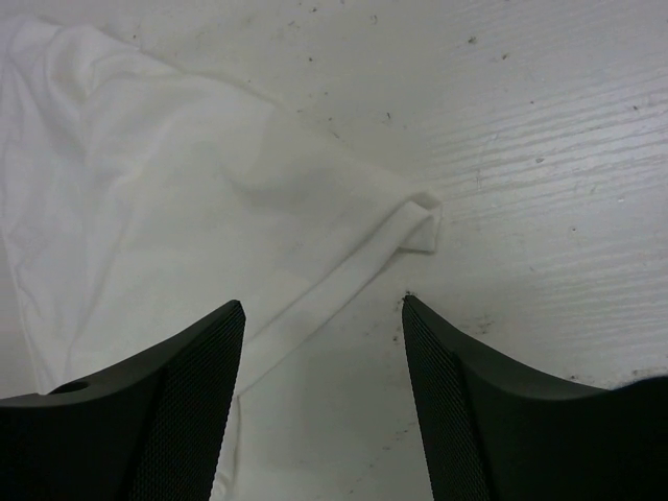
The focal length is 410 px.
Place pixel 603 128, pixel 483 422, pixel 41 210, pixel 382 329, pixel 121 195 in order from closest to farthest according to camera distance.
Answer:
pixel 483 422
pixel 603 128
pixel 382 329
pixel 121 195
pixel 41 210

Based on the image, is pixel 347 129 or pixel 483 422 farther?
pixel 347 129

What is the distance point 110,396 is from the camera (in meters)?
0.07

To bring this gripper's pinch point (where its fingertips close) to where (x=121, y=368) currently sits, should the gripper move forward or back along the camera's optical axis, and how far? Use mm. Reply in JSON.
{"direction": "back", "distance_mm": 62}

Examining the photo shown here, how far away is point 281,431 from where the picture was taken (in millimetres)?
202

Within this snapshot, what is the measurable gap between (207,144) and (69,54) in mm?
127

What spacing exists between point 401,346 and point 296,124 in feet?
0.37

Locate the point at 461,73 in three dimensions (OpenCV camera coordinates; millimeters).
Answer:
(51, -73, 165)

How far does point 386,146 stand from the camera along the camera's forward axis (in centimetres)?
17.8

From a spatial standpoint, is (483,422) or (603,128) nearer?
(483,422)

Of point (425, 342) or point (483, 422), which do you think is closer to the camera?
point (483, 422)

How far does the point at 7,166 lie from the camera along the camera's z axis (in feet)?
0.92

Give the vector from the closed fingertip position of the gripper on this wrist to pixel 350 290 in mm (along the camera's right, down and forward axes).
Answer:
(11, -3, 37)

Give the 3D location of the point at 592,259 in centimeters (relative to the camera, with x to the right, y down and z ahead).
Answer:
(9.4, 0.2, 14.9)

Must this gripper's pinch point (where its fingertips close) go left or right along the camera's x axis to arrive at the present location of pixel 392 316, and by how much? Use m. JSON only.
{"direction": "right", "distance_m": 0.030}

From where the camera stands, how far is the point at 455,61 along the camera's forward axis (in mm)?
166

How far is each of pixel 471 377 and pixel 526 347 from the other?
0.10 meters

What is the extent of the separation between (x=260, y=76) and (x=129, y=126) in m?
0.09

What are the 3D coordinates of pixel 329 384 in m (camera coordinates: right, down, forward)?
(-0.003, 0.061, 0.191)

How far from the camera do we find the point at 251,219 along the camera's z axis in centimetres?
20.5

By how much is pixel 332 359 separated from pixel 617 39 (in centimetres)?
16.8

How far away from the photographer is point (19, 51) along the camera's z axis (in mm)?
274

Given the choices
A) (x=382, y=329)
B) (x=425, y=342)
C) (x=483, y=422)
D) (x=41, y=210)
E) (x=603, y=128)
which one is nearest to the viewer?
(x=483, y=422)

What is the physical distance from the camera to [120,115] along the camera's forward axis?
239mm

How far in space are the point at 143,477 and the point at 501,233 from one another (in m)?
0.14

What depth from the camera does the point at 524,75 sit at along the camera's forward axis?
6.16 inches

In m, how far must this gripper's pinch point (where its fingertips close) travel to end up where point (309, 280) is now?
0.05
